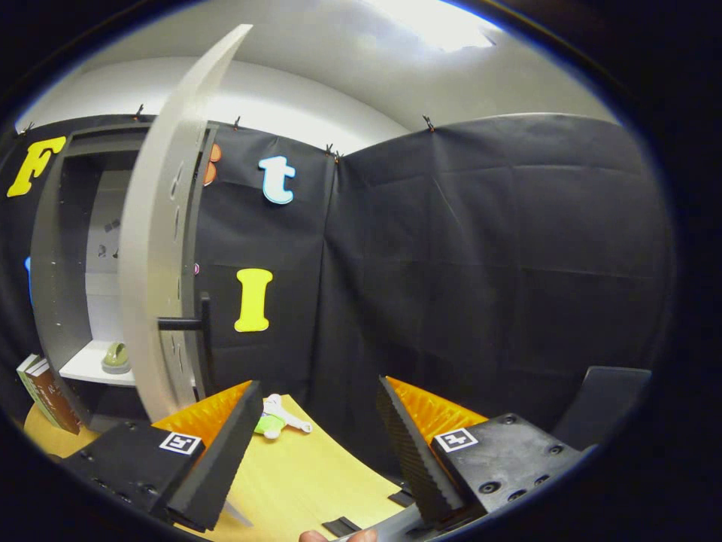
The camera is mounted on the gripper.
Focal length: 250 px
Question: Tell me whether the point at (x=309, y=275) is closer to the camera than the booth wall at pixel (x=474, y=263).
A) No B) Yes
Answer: A) No

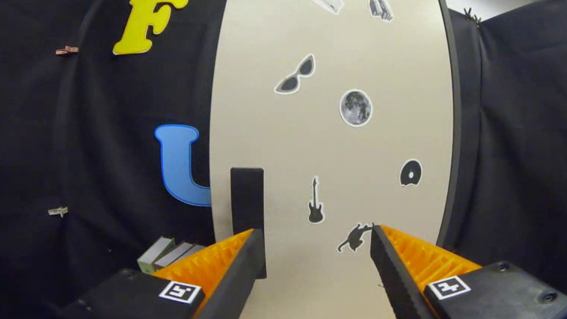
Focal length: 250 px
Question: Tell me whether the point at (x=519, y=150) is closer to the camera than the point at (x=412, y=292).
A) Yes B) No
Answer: B) No

